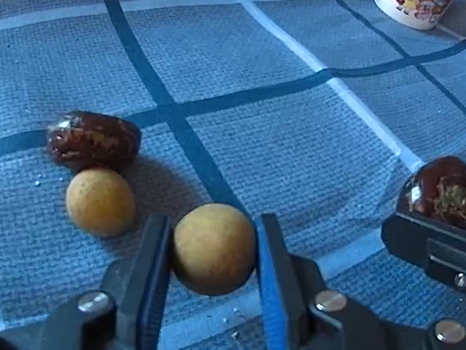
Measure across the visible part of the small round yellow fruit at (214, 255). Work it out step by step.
Actual size ~ 2.7 cm
Edges: (214, 203), (214, 295)
Size in the image = 295 - 203 = 92 px
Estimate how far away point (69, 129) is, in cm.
14.4
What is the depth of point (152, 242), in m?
0.103
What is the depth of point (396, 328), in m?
0.073
